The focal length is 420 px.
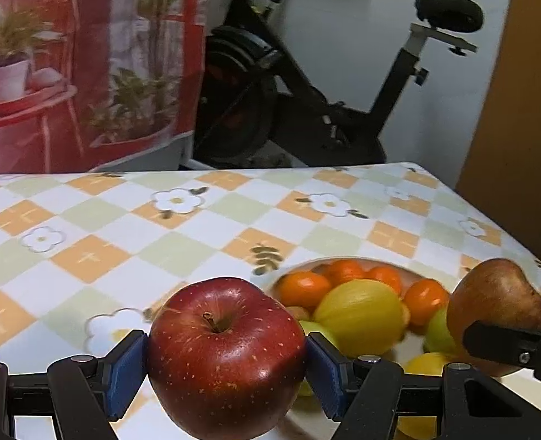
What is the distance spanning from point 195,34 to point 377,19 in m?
0.636

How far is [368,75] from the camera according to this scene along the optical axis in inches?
55.67

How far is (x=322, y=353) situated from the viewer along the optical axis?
0.125m

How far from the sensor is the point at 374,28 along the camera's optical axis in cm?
134.0

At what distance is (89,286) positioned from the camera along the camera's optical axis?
313 millimetres

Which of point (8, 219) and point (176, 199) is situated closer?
point (8, 219)

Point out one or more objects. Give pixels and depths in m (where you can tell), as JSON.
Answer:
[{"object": "checked flower-print cloth", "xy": [38, 254], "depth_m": 0.333}, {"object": "black exercise bike", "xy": [316, 88]}, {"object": "yellow fruit", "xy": [360, 319], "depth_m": 0.264}, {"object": "red printed backdrop", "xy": [10, 32], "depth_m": 0.680}, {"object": "bright red apple", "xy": [227, 358], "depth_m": 0.123}, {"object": "white fruit plate", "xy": [319, 430], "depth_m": 0.231}]

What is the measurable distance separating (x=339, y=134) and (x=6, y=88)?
95.1cm

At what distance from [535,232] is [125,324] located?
0.877 meters

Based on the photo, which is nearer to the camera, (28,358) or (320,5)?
(28,358)

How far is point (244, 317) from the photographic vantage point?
0.137 m

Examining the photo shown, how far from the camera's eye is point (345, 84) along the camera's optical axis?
146.8 cm

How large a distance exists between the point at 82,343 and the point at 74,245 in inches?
4.81

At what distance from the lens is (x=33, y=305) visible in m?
0.282

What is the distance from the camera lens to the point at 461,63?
124.6cm

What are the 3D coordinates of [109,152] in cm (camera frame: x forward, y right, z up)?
(110.3, -44.9, 19.5)

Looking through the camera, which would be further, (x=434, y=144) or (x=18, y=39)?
(x=434, y=144)

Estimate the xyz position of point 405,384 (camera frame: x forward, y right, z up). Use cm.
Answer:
(9.5, 3.5, -4.0)
